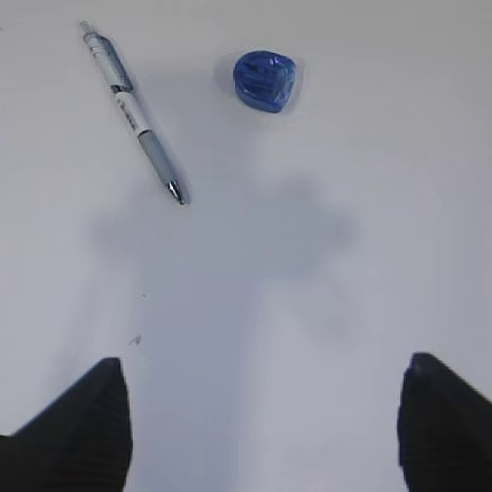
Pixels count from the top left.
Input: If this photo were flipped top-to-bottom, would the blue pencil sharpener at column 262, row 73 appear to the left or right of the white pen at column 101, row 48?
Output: right
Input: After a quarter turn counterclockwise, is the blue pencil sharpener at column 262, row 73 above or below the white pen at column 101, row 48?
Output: above
